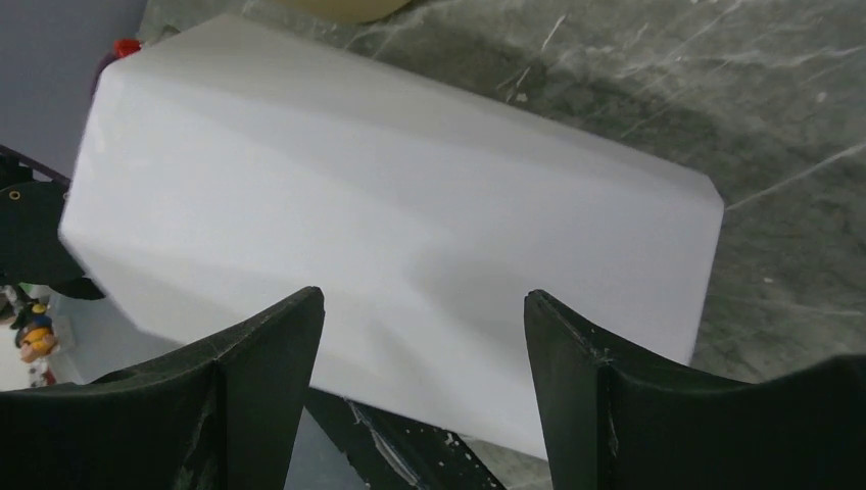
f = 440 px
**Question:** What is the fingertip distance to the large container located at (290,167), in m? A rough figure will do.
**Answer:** 0.10 m.

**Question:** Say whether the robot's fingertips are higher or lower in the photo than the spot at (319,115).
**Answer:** Lower.

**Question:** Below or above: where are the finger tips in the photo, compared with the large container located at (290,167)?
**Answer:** Below.

